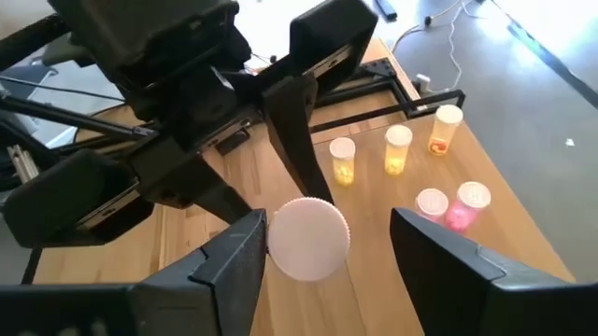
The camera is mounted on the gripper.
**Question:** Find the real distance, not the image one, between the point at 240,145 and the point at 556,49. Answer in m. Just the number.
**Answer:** 2.081

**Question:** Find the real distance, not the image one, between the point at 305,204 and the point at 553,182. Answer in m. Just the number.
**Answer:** 1.644

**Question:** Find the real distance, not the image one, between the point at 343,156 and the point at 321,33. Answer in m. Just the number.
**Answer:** 0.173

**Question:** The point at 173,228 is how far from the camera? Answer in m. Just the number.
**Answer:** 0.530

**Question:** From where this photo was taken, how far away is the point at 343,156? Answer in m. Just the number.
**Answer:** 0.313

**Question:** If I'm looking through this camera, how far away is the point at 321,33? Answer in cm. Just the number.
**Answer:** 15.2

